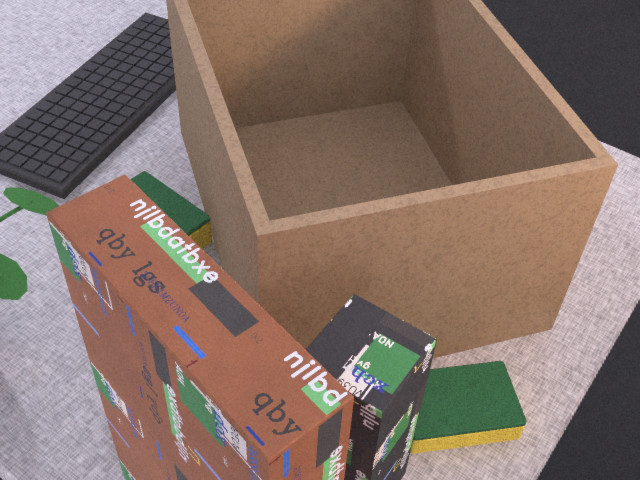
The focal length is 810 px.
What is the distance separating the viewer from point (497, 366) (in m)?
0.744

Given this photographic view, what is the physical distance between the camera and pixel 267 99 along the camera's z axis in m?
0.992

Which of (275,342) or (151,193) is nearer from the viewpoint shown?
(275,342)

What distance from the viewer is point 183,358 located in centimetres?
39.2

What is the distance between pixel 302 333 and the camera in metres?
0.688

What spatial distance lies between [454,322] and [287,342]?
37.6cm

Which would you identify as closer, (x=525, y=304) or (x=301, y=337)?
(x=301, y=337)

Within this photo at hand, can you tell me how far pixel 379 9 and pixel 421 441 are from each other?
50.9 cm

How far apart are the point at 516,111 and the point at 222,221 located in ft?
0.981

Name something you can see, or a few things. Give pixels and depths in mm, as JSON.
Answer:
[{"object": "keyboard", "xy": [91, 110], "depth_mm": 1000}]

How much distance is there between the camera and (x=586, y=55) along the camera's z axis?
2.790m

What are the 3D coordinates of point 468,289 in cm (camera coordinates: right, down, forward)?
(13.2, 4.4, 71.7)

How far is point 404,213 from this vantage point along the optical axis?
0.617 meters

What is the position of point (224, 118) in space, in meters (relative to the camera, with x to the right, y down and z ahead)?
(-0.080, -0.101, 0.676)

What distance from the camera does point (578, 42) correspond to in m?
2.844

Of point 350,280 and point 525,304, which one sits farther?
point 525,304

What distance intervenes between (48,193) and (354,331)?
0.506m

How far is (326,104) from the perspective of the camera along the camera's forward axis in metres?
1.026
